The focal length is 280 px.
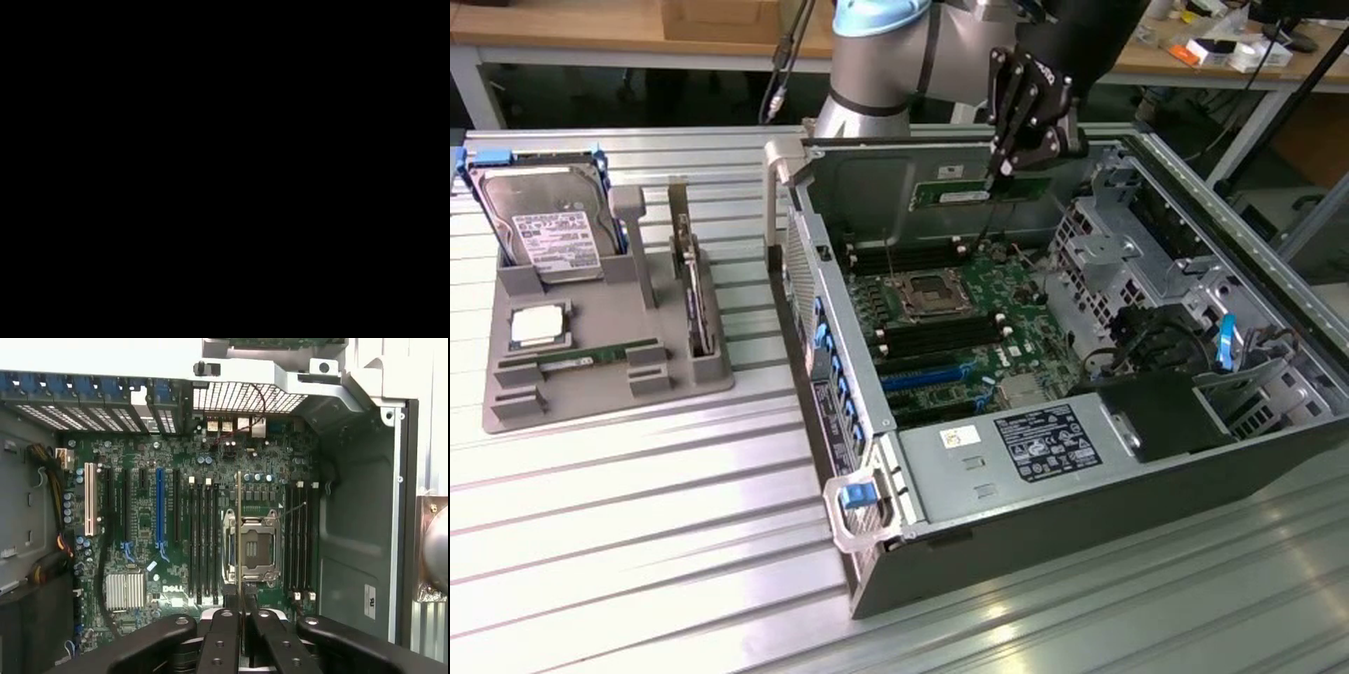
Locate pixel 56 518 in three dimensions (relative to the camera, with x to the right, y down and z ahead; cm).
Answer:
(-19.7, 1.0, 32.3)

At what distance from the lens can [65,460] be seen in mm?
309

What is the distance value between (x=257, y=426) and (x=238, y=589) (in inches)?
8.97

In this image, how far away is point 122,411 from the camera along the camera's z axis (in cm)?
25.3

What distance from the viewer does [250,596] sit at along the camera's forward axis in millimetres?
140

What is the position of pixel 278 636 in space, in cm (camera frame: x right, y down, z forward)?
(1.8, 4.2, 9.1)

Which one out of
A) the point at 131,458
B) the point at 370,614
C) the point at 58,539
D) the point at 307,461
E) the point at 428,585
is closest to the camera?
the point at 370,614

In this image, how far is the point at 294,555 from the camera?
0.364m

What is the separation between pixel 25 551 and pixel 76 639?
132 mm

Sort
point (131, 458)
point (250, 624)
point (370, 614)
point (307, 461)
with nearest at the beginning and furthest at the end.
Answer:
1. point (250, 624)
2. point (370, 614)
3. point (131, 458)
4. point (307, 461)

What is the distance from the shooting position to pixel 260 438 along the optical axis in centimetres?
33.0

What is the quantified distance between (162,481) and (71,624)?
0.640 feet

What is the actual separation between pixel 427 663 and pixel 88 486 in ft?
1.100

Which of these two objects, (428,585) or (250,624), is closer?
(250,624)

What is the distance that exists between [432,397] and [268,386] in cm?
31.5

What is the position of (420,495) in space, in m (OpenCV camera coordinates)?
(0.292, -0.021, 0.403)

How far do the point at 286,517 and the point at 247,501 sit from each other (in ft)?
0.179

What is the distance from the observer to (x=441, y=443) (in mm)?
405

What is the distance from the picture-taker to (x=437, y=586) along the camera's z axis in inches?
15.88

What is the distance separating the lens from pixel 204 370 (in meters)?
0.198

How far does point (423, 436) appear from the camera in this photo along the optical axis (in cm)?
40.1

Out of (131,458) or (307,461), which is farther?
(307,461)

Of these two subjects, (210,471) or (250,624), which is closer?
(250,624)
